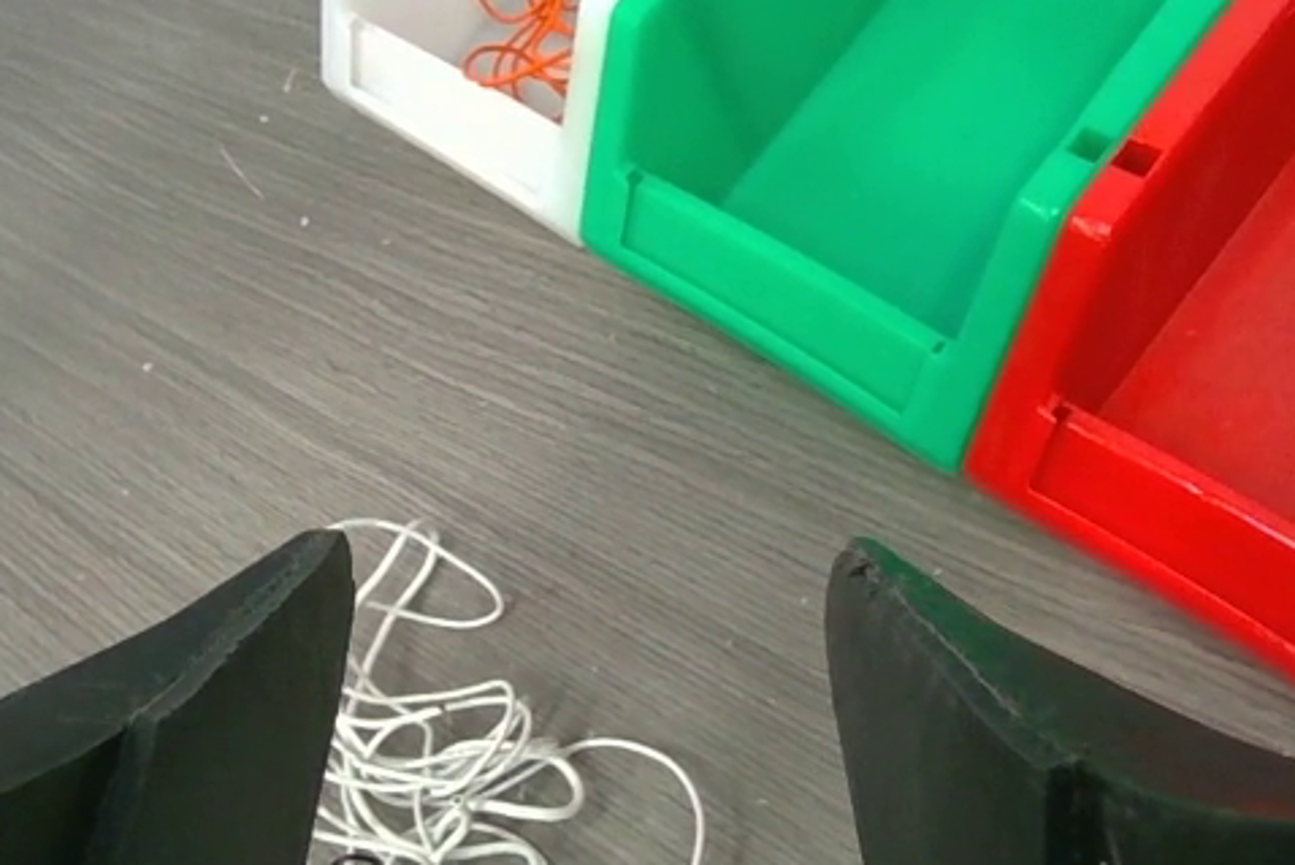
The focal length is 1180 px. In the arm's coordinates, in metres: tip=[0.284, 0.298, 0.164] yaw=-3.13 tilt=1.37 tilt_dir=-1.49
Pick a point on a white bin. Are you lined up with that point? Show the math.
White bin: at (405, 20)
Spot straight below the gripper: (805, 779)
Offset right in the picture ≈ -0.100 m
Offset up in the picture ≈ 0.235 m
Picture right, in the arm's axes = (cos(yaw), sin(yaw)) = (cos(-3.13), sin(-3.13)) = (-1.000, -0.012)
Picture up, in the arm's axes = (-sin(yaw), cos(yaw)) = (0.012, -1.000)
Move = offset right × picture right + offset up × picture up = -0.100 × (-1.000, -0.012) + 0.235 × (0.012, -1.000) = (0.103, -0.234) m
Goal = tip + move = (0.284, 0.298) + (0.103, -0.234) = (0.387, 0.064) m
Distance to move = √(0.103² + (-0.234)²) = 0.256 m
Lined up (within 0.02 m)? 0.256 ≥ 0.02, so no
